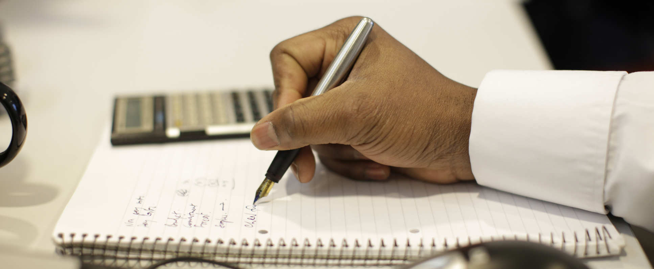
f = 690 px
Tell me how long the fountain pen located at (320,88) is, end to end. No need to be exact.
119 mm.
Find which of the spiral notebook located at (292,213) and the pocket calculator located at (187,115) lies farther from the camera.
The pocket calculator.
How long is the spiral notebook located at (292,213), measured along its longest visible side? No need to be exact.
279 mm.
